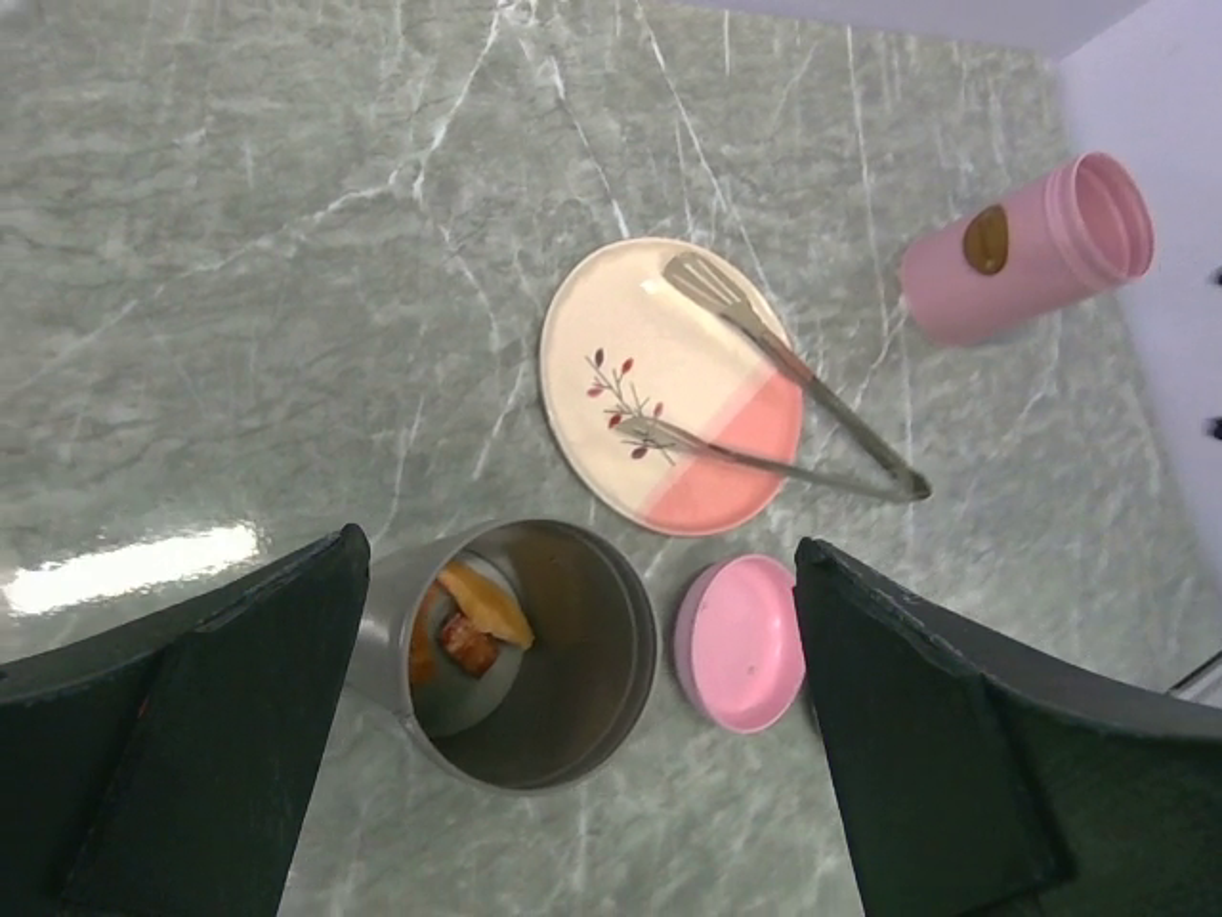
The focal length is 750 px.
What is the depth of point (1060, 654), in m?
0.676
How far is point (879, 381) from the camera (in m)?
0.626
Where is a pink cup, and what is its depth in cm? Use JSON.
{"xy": [1079, 224], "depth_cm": 53.1}
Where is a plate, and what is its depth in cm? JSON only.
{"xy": [631, 348], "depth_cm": 50.5}
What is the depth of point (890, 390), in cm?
63.0
